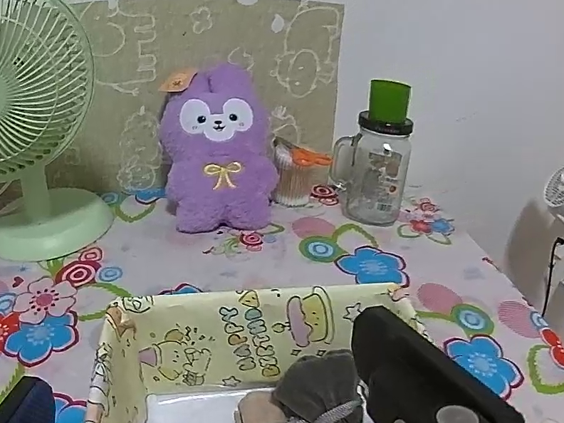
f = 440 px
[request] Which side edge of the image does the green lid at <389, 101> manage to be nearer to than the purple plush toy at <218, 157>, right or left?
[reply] right
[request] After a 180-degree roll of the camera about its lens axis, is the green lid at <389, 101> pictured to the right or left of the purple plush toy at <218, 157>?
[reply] left
